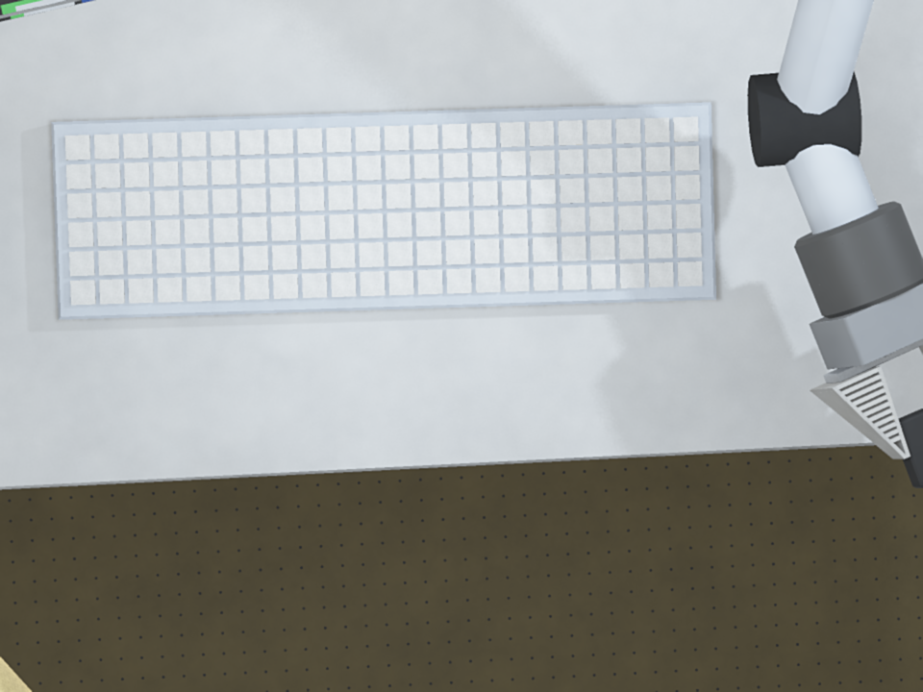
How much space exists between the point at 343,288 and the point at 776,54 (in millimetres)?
326

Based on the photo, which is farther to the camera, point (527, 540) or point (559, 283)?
point (527, 540)

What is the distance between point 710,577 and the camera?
8.144 feet

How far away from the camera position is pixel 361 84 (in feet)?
5.431

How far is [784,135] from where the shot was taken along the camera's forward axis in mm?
1533

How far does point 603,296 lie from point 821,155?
18.9cm

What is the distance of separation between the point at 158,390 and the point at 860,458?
1017mm

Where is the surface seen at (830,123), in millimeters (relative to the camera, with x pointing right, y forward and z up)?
(226, 1531, 136)

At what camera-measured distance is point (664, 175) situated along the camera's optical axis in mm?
1646

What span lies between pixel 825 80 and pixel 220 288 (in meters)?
0.418

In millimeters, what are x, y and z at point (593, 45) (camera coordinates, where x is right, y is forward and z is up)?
(88, 1656, 199)

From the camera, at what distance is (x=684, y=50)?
5.436 ft

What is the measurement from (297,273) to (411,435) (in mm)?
132

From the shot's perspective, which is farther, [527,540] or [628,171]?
[527,540]

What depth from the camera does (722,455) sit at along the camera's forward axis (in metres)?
2.478

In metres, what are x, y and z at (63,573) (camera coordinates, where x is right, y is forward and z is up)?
(-0.393, 2.475, -0.225)

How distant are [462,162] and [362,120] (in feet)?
0.234

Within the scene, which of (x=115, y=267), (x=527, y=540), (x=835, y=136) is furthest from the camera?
(x=527, y=540)

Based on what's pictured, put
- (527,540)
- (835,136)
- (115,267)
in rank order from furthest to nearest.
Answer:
(527,540) > (115,267) > (835,136)

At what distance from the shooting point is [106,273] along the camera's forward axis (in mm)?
1641

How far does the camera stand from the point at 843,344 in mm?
1544

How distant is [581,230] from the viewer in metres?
1.643
